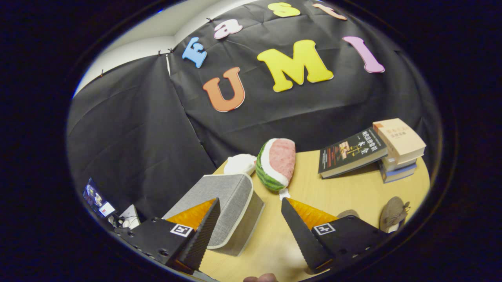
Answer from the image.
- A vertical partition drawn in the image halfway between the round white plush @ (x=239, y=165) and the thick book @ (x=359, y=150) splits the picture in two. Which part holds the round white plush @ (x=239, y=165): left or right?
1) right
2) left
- 2
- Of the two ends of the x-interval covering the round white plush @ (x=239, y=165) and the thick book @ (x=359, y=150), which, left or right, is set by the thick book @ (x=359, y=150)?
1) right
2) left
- 1
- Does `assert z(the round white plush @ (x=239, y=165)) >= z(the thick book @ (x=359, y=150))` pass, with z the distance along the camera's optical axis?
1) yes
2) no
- 1
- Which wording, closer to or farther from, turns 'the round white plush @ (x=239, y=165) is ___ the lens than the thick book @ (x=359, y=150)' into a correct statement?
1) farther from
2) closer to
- 1
